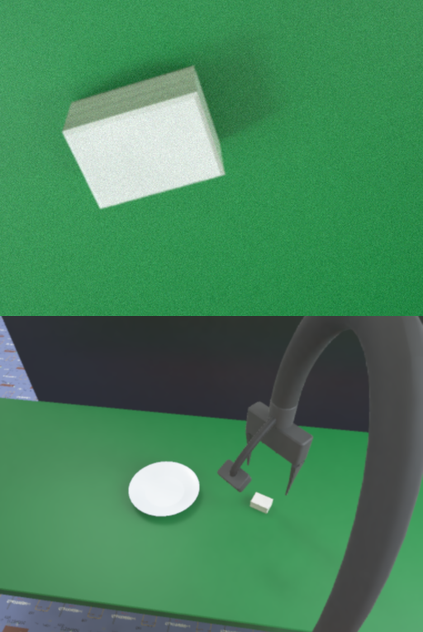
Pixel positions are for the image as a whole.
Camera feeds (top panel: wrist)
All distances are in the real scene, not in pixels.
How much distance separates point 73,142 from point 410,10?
109mm

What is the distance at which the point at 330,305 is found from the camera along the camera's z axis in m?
0.236

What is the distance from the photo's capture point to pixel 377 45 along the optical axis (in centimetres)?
17.3

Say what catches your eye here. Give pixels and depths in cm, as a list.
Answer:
- block [144, 137]: 16.1 cm

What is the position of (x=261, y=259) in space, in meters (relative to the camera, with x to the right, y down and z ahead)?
(0.019, 0.039, 0.219)

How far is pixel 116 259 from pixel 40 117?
67 mm

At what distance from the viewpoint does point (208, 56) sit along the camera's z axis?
0.560ft

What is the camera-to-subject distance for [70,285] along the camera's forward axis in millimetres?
220

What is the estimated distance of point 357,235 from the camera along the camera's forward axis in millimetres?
216

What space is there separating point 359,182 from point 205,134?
0.229 feet

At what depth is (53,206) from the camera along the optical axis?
0.198 metres

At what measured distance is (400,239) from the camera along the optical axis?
0.717ft

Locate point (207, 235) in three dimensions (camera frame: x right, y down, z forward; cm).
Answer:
(-0.2, 2.9, 21.1)

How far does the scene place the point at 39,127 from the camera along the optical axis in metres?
0.180
